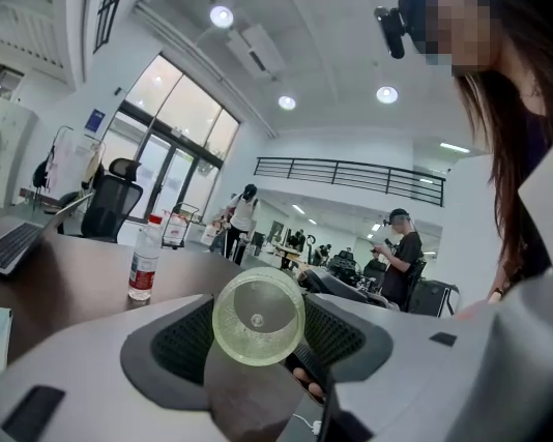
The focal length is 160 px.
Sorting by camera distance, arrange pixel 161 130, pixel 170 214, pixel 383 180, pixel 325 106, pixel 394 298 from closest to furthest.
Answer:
pixel 394 298, pixel 170 214, pixel 161 130, pixel 383 180, pixel 325 106

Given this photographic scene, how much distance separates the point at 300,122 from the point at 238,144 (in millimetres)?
2552

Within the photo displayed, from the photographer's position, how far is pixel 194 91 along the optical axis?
3.427 metres

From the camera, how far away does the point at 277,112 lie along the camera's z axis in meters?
5.341

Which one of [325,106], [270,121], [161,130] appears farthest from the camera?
[270,121]

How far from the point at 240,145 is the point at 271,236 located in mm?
4083

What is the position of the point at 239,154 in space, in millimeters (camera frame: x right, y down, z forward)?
(-1266, -2355, 5163)

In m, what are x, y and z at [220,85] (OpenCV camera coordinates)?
(-1.618, -4.178, 3.675)

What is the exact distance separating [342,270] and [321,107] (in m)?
5.346

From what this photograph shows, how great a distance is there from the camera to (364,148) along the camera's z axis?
4288mm

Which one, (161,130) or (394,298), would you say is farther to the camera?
(161,130)

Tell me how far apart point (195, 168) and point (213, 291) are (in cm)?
468.9

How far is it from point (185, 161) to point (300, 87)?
426.8 cm

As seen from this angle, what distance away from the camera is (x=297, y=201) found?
5.550 metres

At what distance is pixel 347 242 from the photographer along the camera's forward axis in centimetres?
623.4

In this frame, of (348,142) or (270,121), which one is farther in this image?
(270,121)

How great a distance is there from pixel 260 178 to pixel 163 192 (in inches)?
131.66

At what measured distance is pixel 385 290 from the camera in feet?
4.087

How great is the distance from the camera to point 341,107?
4258mm

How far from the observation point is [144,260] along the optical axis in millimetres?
282

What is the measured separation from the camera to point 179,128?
3445mm

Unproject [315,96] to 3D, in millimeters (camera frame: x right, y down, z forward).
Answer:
(1344, -3992, 4246)

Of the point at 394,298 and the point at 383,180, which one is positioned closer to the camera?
the point at 394,298
